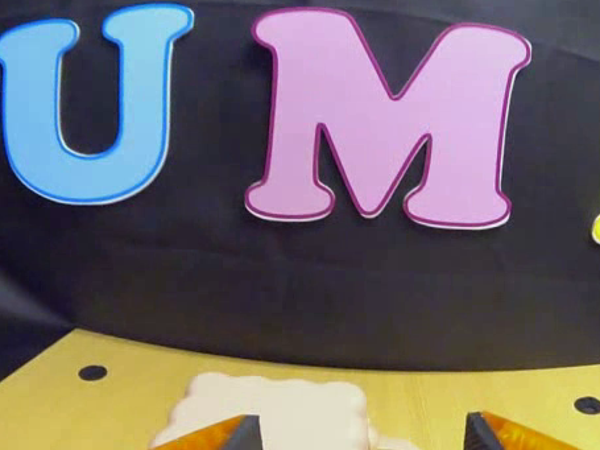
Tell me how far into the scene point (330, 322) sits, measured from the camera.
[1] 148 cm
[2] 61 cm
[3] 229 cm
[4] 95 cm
2
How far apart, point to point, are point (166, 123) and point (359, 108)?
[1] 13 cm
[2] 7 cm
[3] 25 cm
3
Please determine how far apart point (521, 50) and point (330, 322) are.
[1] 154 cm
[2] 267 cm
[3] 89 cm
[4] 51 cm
4
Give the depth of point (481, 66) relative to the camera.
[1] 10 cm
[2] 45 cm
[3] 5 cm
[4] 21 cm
2
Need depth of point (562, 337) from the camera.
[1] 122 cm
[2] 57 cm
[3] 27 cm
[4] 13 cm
2
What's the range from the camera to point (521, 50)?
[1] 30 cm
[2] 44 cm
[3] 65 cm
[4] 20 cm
2
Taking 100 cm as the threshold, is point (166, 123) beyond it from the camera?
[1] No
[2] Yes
1
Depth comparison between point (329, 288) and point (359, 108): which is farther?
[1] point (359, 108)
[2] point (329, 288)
2
